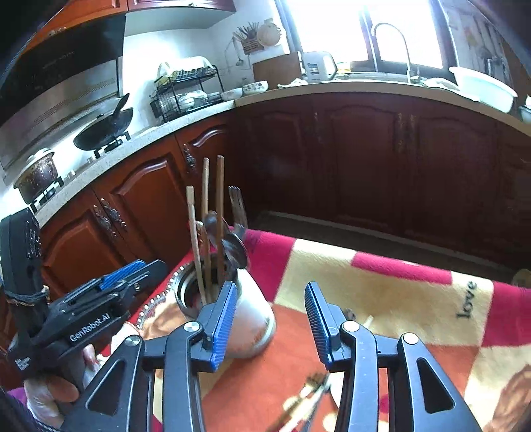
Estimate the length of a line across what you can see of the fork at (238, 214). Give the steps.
Physical size ≈ 5.9 cm
Opposite edges: (235, 187), (242, 240)
Size in pixels = √((242 - 235)² + (240 - 187)²) = 53 px
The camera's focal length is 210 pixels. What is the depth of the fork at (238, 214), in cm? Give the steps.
Distance from the camera = focal length × physical size / size in pixels = 210 × 5.9 / 53 = 23.4 cm
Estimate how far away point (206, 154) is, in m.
0.88
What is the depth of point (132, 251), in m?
0.67
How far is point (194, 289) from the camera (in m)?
0.24
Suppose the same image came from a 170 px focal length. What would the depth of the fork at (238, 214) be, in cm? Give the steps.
Distance from the camera = focal length × physical size / size in pixels = 170 × 5.9 / 53 = 18.9 cm
